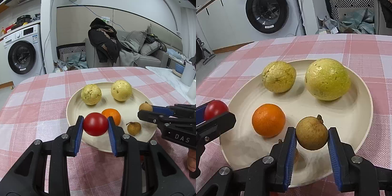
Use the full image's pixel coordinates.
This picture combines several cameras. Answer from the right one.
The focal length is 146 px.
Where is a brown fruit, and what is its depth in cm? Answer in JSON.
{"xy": [311, 133], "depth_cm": 10.7}
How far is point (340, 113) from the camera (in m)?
0.183
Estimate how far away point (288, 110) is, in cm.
20.5
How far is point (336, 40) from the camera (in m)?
0.361
